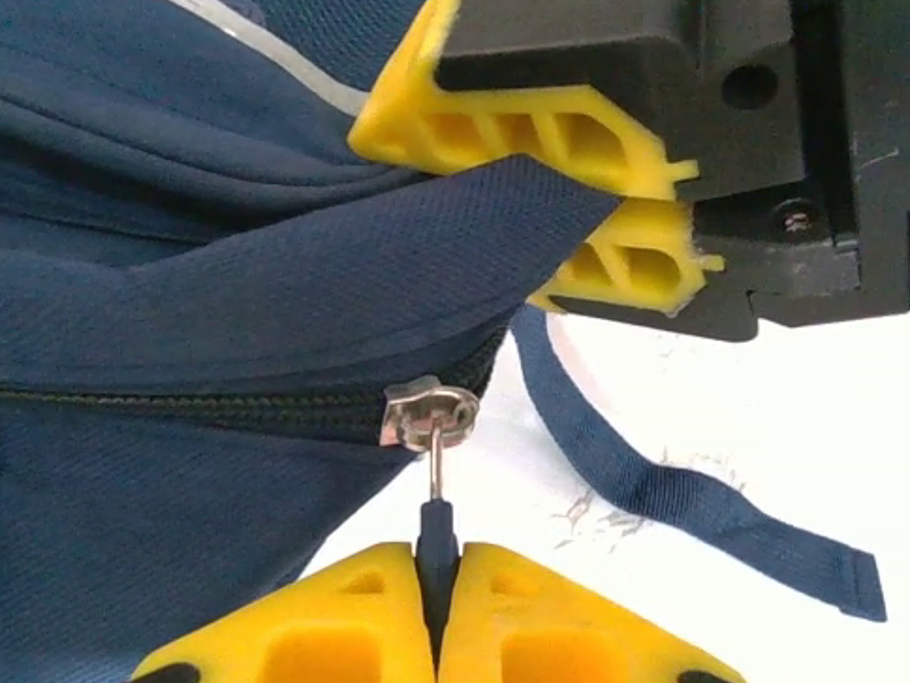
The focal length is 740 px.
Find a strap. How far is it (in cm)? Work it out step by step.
Position in the image: (692, 503)
Endpoints: (522, 368), (858, 616)
Size in the image = √((858 − 522)² + (616 − 368)²) = 418 px
True size ≈ 13.7 cm
Distance = focal length × true size / size in the image = 740 × 13.7 / 418 = 24.3 cm
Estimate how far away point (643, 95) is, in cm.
8.8
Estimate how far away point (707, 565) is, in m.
0.229
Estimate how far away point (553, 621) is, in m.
0.072
